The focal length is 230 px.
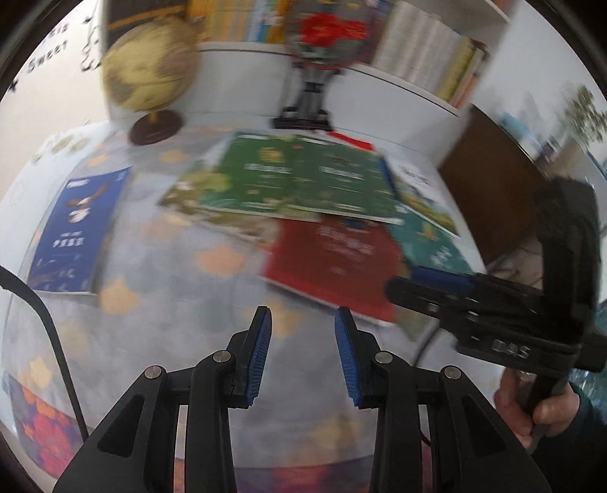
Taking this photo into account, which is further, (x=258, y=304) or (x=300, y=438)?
(x=258, y=304)

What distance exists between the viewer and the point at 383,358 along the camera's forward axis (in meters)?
0.077

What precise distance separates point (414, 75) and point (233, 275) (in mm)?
641

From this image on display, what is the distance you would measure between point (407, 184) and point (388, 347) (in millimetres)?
327

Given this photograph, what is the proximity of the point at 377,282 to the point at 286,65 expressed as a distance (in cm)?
48.1

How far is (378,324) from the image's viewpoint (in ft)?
0.846

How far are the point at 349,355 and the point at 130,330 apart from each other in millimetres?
240

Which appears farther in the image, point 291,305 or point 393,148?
point 393,148

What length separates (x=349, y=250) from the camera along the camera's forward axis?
297 mm

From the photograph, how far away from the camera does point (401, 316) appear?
0.279m

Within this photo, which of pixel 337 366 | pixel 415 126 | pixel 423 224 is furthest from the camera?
pixel 415 126

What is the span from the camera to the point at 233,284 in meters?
0.257

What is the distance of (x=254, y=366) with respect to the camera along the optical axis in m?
0.077

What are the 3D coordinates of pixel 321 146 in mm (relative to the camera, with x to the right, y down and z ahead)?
(40, -207, 420)

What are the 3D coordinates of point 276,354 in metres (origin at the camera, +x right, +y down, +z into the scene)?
(-0.026, 0.105, 0.228)

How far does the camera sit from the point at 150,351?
0.194 metres

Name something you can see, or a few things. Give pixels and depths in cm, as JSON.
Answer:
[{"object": "red book", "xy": [337, 261], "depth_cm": 28.5}]

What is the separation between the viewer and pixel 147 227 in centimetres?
26.5
